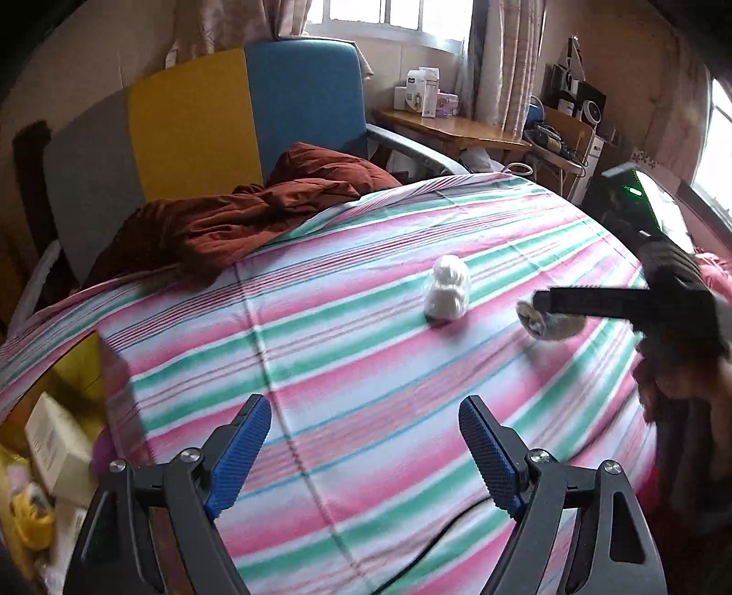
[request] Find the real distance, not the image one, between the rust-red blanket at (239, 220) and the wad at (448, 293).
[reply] 10.1 inches
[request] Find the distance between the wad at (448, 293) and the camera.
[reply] 10.1 inches
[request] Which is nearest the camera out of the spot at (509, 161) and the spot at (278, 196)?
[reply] the spot at (278, 196)
